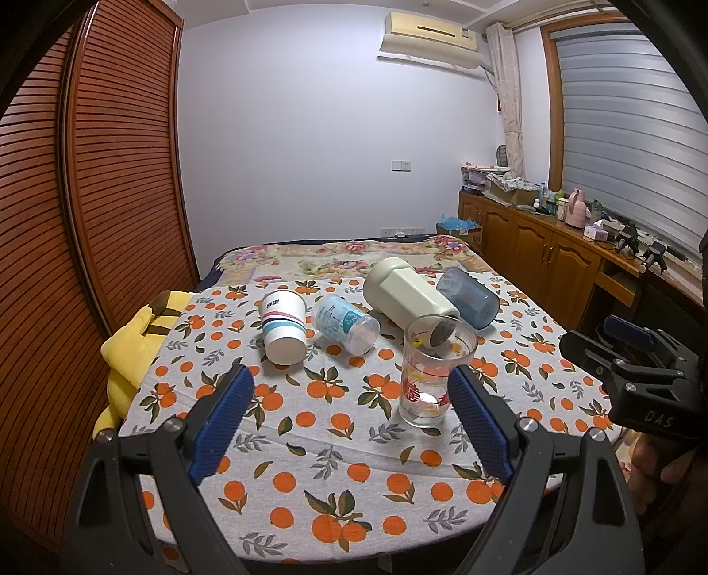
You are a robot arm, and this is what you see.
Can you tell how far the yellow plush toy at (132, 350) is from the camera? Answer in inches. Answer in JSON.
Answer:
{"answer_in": 16.4}
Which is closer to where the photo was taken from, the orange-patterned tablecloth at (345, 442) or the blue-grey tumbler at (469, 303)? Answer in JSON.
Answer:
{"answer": "orange-patterned tablecloth"}
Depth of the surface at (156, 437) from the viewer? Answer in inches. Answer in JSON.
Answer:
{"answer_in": 2.4}
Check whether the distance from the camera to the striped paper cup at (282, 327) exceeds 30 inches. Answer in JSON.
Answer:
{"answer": false}
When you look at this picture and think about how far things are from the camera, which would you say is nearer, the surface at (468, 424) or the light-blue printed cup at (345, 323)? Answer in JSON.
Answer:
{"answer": "surface at (468, 424)"}
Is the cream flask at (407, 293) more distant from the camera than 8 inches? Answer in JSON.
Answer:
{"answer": true}
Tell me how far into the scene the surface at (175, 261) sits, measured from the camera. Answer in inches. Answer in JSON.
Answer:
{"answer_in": 40.8}
